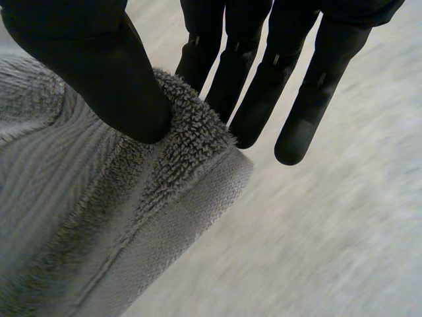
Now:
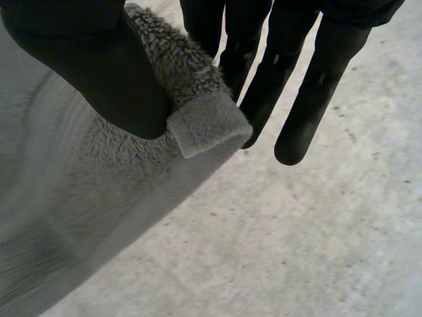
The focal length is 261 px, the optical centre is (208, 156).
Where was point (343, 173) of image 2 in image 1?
[347, 157]
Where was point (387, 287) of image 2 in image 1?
[379, 273]
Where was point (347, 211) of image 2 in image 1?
[347, 195]
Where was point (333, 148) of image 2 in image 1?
[340, 131]
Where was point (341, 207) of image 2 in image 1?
[342, 191]
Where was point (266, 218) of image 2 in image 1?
[265, 196]
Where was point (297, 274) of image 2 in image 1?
[291, 254]
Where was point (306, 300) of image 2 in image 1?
[299, 280]
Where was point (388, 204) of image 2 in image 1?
[390, 192]
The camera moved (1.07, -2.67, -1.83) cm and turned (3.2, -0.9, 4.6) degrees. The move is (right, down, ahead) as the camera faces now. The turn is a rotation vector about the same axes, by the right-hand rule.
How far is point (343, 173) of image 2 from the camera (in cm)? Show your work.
Same point in image 1: (347, 157)
Lens distortion: small
Corrected for the turn = (347, 157) rotated by (-3.2, 0.9, -4.6) degrees = (353, 160)
Shift in y = 160 - 173 = -13 px
Pixels from centre = 160 - 156 = 4 px
Depth = (focal length × move down - pixels from centre × move ahead) / shift = (261 × (-2.67) - 4 × (-1.83)) / (-13) = (-696.87 - (-7.32)) / (-13) = -689.55 / (-13) = 53.0 cm
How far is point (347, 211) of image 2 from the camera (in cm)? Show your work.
Same point in image 1: (347, 195)
Lens distortion: small
Corrected for the turn = (347, 195) rotated by (-3.2, 0.9, -4.6) degrees = (357, 199)
Shift in y = 199 - 211 = -12 px
Pixels from centre = 199 - 156 = 43 px
Depth = (focal length × move down - pixels from centre × move ahead) / shift = (261 × (-2.67) - 43 × (-1.83)) / (-12) = (-696.87 - (-78.69)) / (-12) = -618.18 / (-12) = 51.5 cm
